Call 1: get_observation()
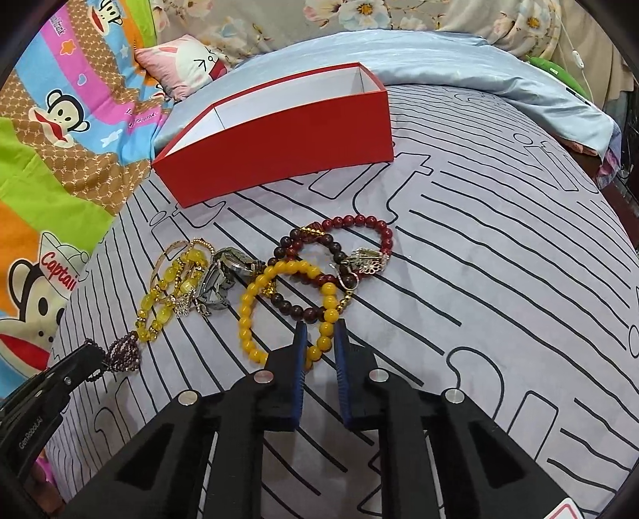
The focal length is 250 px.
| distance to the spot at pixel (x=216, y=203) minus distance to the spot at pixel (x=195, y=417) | 17 centimeters |
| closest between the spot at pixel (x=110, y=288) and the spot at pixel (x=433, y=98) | the spot at pixel (x=110, y=288) |
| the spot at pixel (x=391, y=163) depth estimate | 20 centimeters |
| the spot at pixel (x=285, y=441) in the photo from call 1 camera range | 10 centimeters |
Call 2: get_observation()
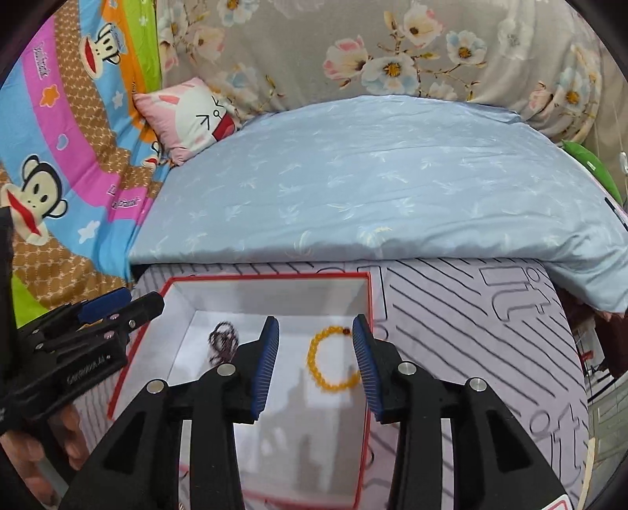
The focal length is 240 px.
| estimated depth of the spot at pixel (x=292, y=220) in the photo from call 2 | 33 centimeters |
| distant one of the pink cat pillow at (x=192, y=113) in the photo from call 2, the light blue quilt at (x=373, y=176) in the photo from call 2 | the pink cat pillow |
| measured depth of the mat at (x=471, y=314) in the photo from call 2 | 22 centimeters |
